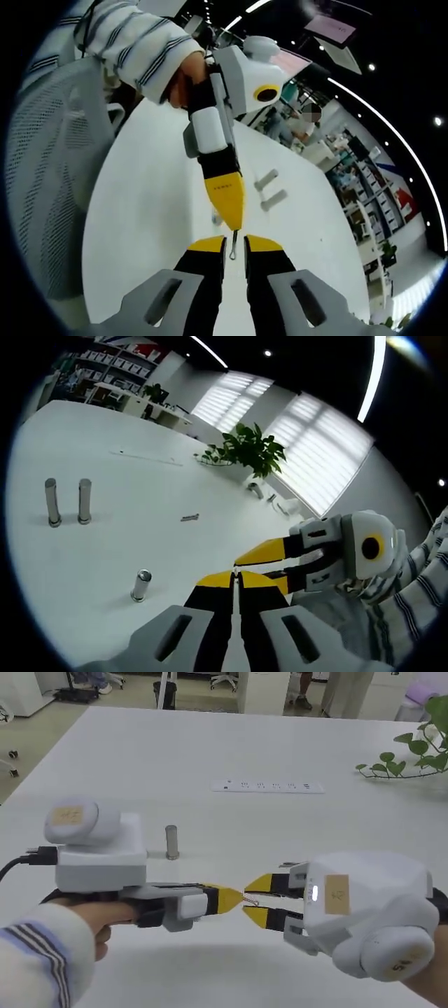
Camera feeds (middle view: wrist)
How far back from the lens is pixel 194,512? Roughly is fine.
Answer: about 1 foot
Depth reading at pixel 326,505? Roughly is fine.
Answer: about 7 feet
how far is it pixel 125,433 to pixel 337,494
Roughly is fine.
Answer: about 9 feet
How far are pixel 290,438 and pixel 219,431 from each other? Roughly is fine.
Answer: about 5 feet
